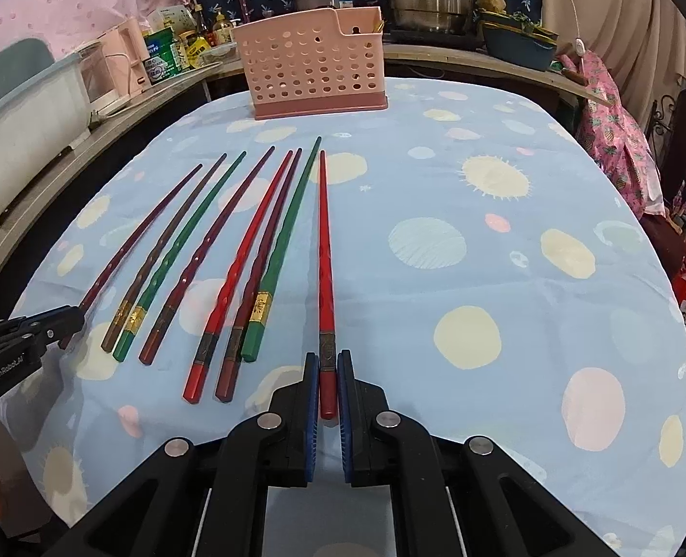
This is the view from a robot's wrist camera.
Estimate the real-world distance between point (147, 199) and point (554, 165). In cm, please.
About 43.5 cm
Give me the range from the camera to point (147, 199). In cm, please.
About 26.8 cm
What's the camera depth reading for point (156, 359), in cm?
About 14.7 cm
Tell which is farther away: point (384, 119) or point (527, 258).
Point (384, 119)
need distance point (156, 359) to point (376, 328)
In cm, please.
About 12.8 cm
Verify: point (97, 437) has smaller depth from the camera than point (554, 165). Yes or no?
Yes
Give an estimate of the distance between point (97, 437) and point (527, 258). In cm, please.
About 28.9 cm
Point (376, 328) is how far from the camera, in cm?
About 14.9 cm
